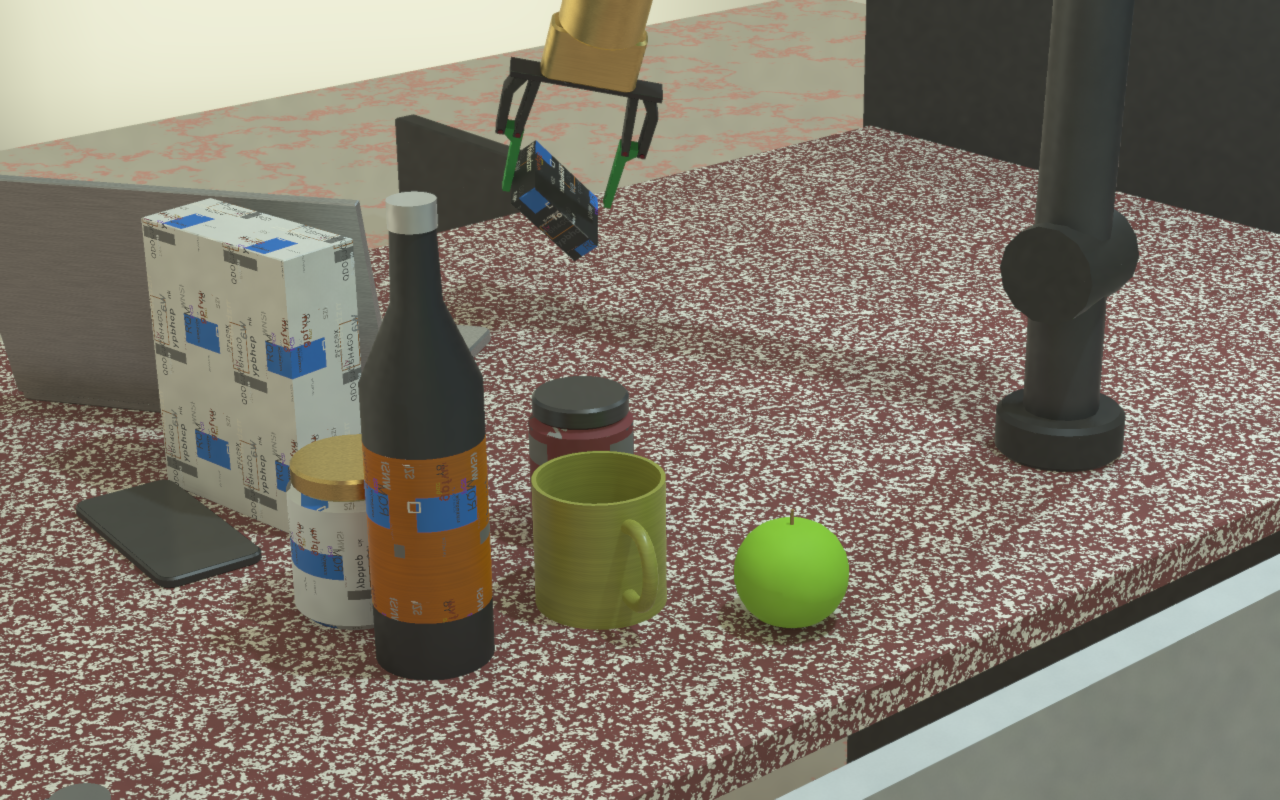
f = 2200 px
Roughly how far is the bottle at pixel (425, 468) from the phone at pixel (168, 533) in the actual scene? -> 0.32 m.
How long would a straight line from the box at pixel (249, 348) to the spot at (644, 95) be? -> 0.46 m.
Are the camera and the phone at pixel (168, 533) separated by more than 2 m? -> No.
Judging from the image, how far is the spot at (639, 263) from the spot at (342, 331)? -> 0.63 m.
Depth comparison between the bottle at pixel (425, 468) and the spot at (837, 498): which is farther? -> The spot at (837, 498).
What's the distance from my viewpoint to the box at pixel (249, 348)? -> 1.54 m.
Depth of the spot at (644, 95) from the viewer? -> 1.84 m.
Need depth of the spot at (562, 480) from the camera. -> 1.47 m.
